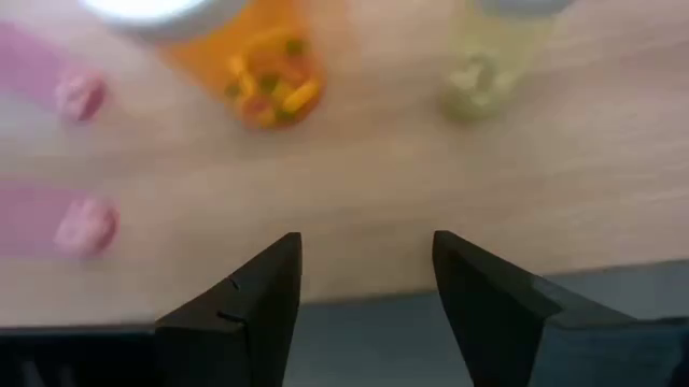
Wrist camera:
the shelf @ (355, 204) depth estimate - 11.7 centimeters
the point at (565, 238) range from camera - 10.3 centimeters
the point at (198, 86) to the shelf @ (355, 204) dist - 7.9 centimeters
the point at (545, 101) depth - 11.2 centimeters
